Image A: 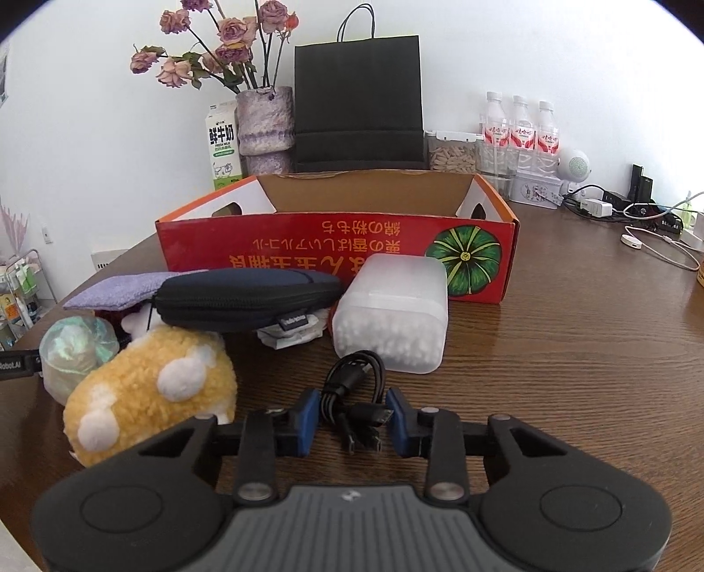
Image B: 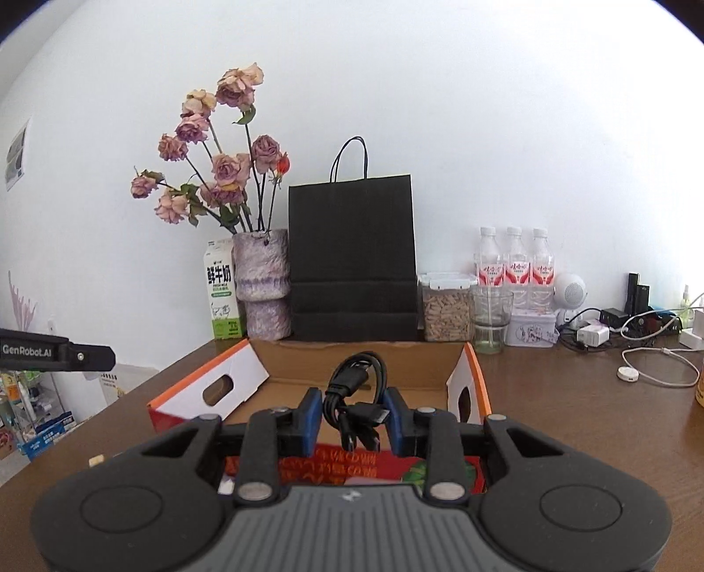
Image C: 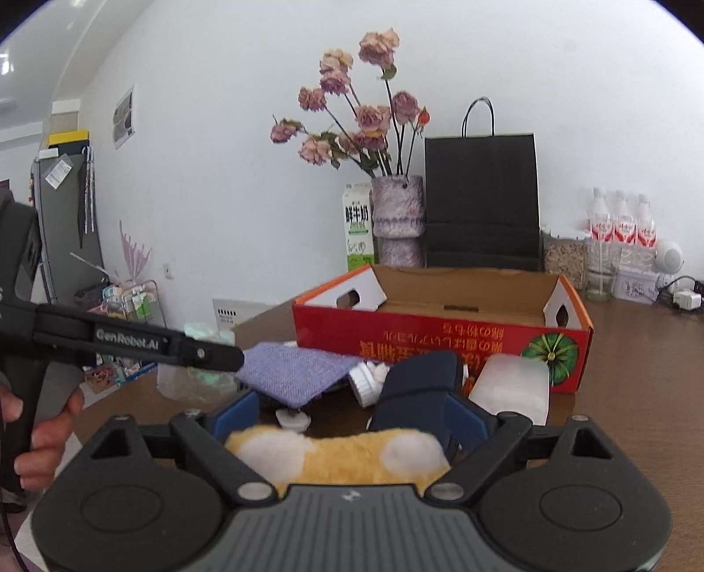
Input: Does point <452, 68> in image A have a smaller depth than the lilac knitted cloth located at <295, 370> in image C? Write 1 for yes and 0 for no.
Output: 0
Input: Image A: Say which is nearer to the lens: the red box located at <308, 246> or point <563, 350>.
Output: point <563, 350>
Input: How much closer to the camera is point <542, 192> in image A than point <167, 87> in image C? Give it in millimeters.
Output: 597mm
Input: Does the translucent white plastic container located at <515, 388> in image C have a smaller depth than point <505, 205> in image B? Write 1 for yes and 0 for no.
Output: 1
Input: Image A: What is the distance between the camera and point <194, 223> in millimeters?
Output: 247mm
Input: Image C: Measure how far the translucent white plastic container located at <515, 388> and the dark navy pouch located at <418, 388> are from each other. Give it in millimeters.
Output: 78mm
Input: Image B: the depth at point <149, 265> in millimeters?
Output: 862mm
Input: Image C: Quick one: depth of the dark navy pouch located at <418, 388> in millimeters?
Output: 253mm
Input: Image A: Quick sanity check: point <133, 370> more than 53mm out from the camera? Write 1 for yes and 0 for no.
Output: 1
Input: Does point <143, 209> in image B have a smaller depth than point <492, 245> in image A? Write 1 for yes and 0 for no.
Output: 0
